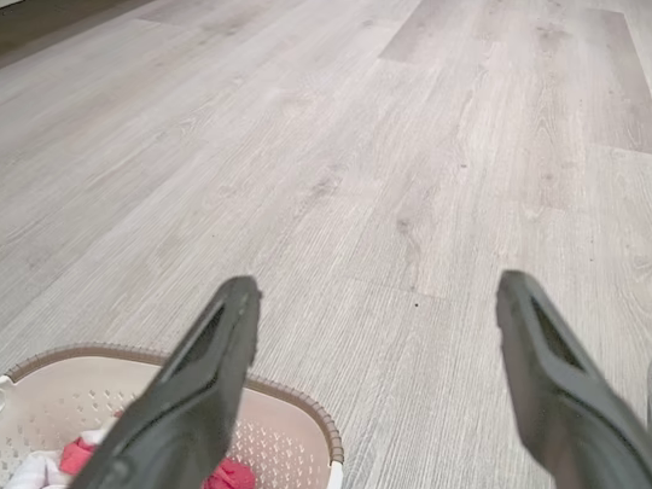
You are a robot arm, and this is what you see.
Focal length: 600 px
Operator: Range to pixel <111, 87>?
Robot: approx. 141 cm
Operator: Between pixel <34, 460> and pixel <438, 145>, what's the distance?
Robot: approx. 92 cm
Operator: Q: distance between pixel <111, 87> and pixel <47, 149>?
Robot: approx. 30 cm
